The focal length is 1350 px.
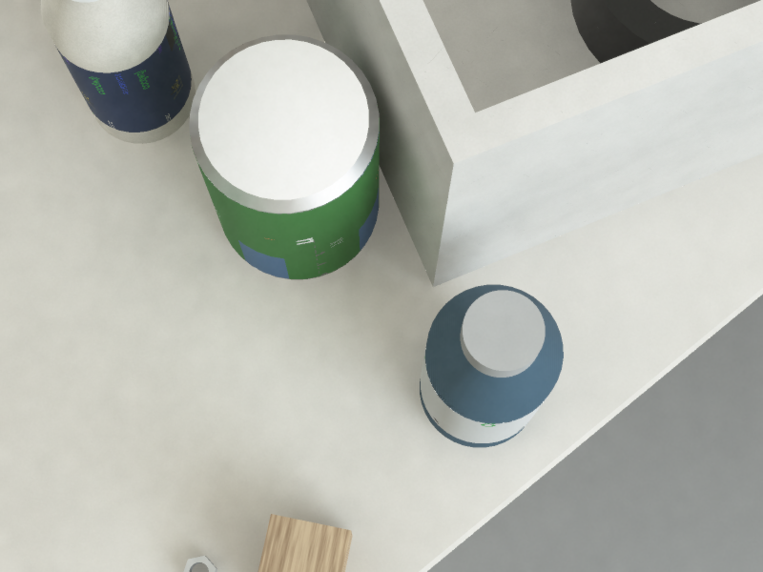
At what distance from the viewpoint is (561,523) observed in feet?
4.961

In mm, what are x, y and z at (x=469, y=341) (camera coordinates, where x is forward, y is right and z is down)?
(487, 32, 20)

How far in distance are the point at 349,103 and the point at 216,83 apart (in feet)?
0.171

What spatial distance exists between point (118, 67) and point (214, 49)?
0.103 m

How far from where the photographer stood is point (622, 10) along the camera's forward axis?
1.960ft

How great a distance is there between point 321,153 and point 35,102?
0.623 feet

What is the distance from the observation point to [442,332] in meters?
0.517

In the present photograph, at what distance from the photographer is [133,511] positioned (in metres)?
0.593

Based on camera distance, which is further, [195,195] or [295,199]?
[195,195]

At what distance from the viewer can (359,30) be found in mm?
536

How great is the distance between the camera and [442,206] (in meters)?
0.509

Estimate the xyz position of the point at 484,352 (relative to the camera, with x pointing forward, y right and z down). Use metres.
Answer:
(0.486, 0.037, 0.024)

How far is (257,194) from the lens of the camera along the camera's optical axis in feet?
1.685

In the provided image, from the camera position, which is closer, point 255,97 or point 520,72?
point 255,97

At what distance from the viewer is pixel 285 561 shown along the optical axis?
1.820ft

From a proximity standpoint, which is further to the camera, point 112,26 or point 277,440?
point 277,440

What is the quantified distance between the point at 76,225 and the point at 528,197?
0.218m

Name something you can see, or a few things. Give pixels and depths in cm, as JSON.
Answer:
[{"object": "bottle", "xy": [489, 364], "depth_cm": 48.5}]
